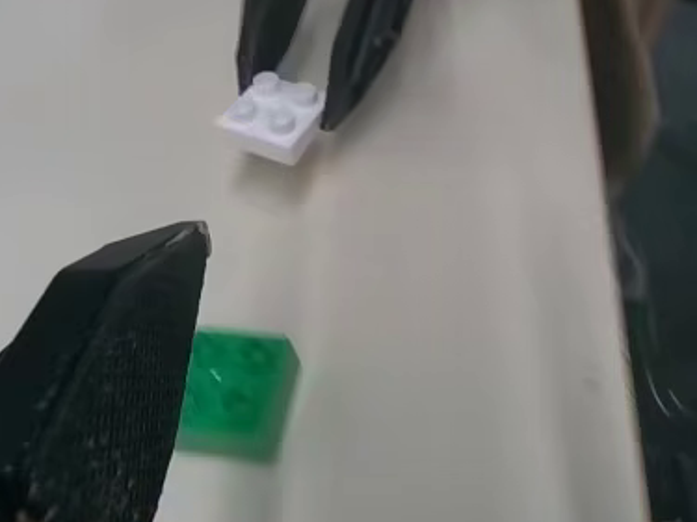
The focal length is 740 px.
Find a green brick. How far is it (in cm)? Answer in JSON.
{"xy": [242, 374], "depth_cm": 19.7}
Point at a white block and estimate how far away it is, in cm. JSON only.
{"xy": [272, 119], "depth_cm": 25.1}
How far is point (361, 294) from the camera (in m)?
0.23
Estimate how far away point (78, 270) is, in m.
0.08
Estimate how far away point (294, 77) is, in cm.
30.7
